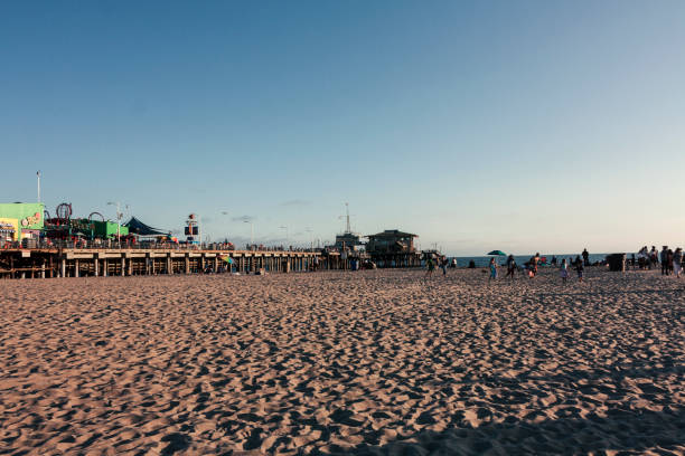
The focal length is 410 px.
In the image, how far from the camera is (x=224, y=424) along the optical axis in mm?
4207

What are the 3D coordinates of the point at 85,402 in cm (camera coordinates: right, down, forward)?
(-298, 203, 477)

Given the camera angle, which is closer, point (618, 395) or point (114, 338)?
point (618, 395)

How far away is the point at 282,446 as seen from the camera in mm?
3725

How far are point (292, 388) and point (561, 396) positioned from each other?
3.24m

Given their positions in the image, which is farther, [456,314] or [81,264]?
[81,264]

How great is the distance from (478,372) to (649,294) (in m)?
12.1

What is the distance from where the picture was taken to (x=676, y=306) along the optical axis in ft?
36.9

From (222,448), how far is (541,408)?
11.1ft

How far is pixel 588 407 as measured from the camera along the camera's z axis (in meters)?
4.56

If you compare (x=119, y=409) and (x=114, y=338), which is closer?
(x=119, y=409)

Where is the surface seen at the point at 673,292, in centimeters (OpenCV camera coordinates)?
(1177, 229, 1465)

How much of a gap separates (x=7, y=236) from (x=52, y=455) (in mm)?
37878

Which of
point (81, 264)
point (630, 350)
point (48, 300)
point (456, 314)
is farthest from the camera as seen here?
point (81, 264)

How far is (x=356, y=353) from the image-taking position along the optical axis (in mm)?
6793

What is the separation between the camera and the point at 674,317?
9578 mm

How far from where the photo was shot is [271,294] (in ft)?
52.0

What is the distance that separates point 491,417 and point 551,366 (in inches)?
88.6

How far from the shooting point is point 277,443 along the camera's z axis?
379 cm

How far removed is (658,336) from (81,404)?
934 centimetres

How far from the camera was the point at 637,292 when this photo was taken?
15.0 m

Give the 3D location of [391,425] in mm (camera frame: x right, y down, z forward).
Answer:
(492, 1998, 4164)

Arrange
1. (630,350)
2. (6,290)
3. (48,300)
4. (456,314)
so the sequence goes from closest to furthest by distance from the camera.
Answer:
(630,350) < (456,314) < (48,300) < (6,290)
